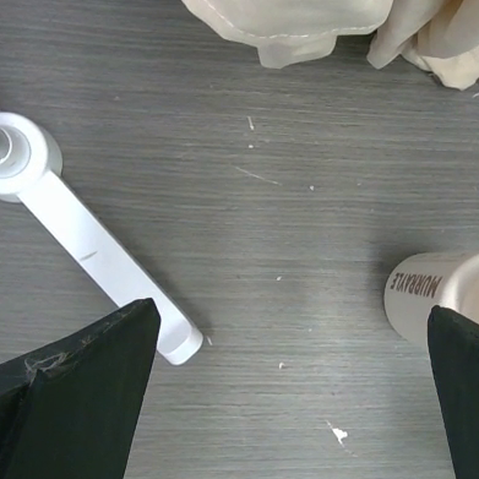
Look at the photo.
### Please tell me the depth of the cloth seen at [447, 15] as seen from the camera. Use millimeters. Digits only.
233

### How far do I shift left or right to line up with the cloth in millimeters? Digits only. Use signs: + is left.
-74

